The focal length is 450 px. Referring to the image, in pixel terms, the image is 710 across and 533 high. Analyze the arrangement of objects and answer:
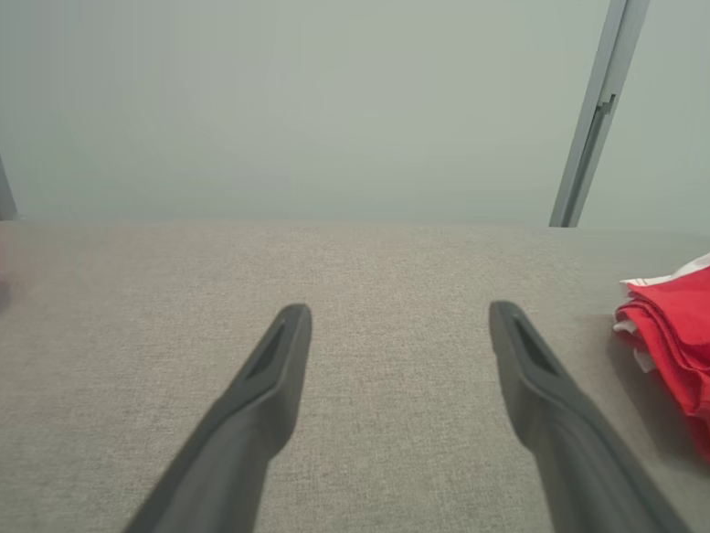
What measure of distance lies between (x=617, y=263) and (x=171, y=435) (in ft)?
1.399

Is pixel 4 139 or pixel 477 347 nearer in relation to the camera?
pixel 477 347

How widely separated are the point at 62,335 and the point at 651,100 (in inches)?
36.63

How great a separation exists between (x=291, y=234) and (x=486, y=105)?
0.470 meters

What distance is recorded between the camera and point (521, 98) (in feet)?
2.467

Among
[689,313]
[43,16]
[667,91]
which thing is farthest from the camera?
[667,91]

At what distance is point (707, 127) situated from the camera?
31.23 inches

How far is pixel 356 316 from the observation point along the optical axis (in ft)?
1.084

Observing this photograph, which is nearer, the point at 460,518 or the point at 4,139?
the point at 460,518

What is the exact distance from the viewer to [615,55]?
73.1cm

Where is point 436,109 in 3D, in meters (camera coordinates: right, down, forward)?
(0.137, -0.264, 0.752)

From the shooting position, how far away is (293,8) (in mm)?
672

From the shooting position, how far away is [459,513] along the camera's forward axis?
207mm

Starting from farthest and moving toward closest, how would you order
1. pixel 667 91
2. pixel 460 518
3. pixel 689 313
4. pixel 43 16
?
pixel 667 91 → pixel 43 16 → pixel 689 313 → pixel 460 518

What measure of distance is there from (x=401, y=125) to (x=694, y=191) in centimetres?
63.6

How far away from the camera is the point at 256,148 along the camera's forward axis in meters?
0.765

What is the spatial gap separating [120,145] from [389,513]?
0.730 metres

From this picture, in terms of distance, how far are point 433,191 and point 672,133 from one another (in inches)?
18.77

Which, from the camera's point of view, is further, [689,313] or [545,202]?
[545,202]

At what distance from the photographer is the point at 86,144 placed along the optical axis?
29.35 inches

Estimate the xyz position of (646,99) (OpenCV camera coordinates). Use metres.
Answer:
(0.529, -0.307, 0.765)

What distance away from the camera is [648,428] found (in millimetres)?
247

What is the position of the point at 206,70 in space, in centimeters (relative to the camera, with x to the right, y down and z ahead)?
(-22.0, -29.2, 70.5)
